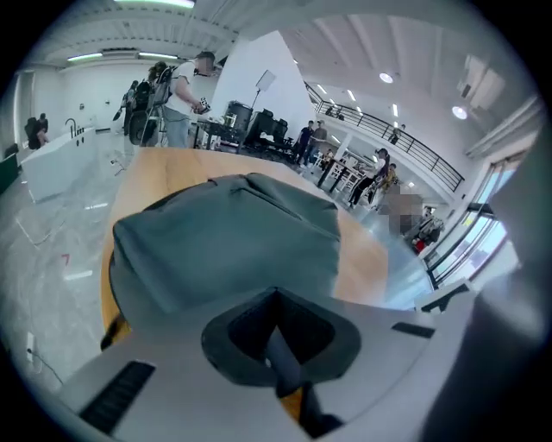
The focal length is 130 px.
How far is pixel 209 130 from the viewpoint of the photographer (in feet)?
3.990

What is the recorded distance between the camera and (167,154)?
0.442 m

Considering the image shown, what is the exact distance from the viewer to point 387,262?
1.618 ft

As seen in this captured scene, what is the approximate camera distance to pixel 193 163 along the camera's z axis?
46.0 centimetres

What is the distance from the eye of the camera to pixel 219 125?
4.088 feet
